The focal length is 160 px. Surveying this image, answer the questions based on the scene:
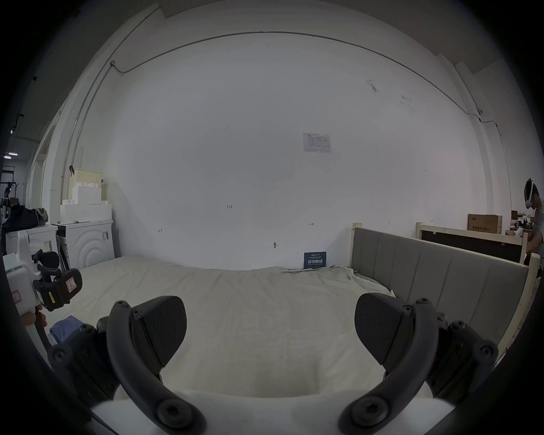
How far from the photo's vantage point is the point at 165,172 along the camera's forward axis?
1154 mm

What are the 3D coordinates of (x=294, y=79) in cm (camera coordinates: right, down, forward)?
(20.9, -128.9, 112.3)

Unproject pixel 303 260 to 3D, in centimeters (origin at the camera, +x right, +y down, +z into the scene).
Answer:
(23.5, 32.7, 119.3)

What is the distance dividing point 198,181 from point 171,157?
1.221 ft

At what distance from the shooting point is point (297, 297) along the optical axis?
71.4 cm

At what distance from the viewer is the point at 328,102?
1.138 metres

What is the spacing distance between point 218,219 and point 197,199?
0.239m

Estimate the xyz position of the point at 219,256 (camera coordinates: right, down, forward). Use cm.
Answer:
(-40.8, 29.5, 118.0)

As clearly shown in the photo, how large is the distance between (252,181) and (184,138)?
73.4 centimetres

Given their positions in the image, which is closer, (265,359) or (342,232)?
(265,359)

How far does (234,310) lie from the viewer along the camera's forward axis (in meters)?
0.603

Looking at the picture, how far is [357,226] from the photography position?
42.98 inches

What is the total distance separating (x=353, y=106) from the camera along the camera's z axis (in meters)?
1.139

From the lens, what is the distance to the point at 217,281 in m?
0.887

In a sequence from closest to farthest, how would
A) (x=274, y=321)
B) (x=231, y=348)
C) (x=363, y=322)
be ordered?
(x=363, y=322)
(x=231, y=348)
(x=274, y=321)

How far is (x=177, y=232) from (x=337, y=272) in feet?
4.121

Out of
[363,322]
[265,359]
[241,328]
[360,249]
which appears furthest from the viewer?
[360,249]

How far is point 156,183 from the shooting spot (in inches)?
45.54

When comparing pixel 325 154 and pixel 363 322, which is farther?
pixel 325 154

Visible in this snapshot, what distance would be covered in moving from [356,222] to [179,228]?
4.702ft

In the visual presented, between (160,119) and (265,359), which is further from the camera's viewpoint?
(160,119)

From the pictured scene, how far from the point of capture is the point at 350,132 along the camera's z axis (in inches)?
45.43

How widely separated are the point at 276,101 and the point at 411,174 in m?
1.451
